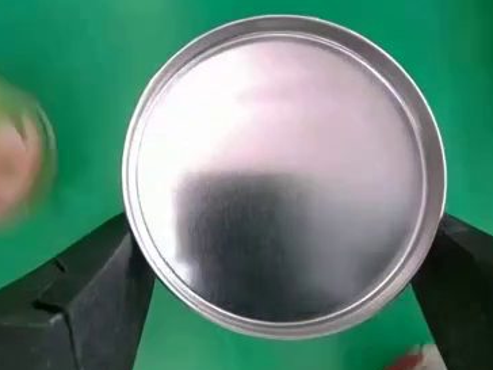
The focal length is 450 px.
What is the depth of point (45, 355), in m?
0.06
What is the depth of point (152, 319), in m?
0.20
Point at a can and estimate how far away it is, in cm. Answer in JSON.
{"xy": [283, 175], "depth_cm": 9.6}
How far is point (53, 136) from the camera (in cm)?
20.7
